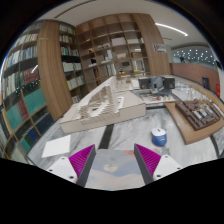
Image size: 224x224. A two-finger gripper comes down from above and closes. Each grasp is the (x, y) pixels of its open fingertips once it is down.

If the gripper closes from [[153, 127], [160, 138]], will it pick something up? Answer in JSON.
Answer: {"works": false, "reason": "finger_hits_object"}

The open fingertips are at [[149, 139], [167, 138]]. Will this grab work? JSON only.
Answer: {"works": true}

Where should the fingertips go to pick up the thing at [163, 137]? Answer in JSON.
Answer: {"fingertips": [[149, 138], [167, 136]]}

